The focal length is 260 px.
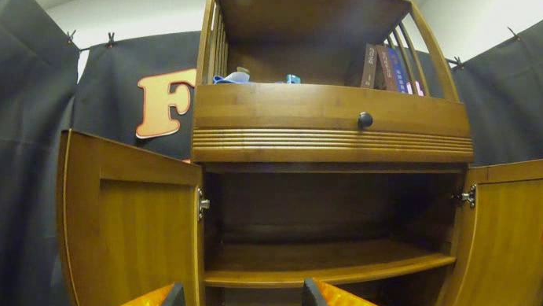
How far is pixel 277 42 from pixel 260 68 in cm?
13.8

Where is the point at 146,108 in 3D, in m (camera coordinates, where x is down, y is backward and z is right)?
(-0.207, -0.877, -0.478)

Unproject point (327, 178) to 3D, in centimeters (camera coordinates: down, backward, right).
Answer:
(8.3, -71.9, 16.4)

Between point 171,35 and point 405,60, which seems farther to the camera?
point 171,35

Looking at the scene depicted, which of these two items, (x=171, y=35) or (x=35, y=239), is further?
(x=171, y=35)

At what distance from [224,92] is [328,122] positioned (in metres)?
0.18

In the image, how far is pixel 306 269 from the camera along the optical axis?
0.43m

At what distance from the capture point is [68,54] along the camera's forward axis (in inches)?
30.85

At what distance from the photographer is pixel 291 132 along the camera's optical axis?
0.39 m

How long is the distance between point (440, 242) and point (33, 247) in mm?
1156

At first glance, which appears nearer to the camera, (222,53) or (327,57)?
(222,53)

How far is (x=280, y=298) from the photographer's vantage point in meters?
0.66

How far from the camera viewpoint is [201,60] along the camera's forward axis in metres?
0.43

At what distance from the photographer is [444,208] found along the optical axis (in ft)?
1.52

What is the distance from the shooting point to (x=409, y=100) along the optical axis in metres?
0.41

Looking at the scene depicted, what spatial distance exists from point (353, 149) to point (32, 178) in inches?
36.25

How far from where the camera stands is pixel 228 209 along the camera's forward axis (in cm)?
68.8

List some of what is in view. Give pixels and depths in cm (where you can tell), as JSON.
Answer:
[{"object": "round dark drawer knob", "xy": [365, 119], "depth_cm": 38.3}, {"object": "brown wooden panel", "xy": [132, 230]}, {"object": "inner wooden shelf", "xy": [315, 263], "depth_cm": 47.2}, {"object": "double-door brown wooden shoe cabinet", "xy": [332, 120], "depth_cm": 39.5}]
